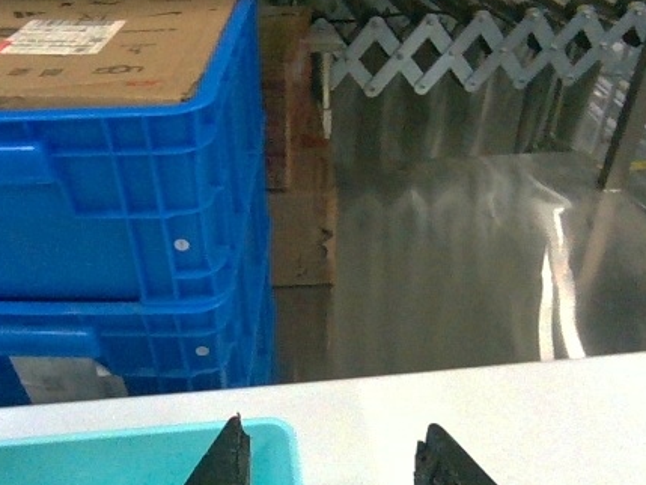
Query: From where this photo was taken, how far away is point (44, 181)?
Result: 15.6 inches
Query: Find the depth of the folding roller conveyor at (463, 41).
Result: 52.3 inches
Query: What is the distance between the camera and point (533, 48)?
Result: 54.4 inches
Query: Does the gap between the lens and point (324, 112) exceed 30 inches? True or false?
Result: true
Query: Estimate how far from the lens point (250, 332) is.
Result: 24.8 inches
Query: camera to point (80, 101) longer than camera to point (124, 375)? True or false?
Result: false
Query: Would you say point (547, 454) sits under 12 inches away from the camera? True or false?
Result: false
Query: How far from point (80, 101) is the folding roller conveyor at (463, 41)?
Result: 41.9 inches
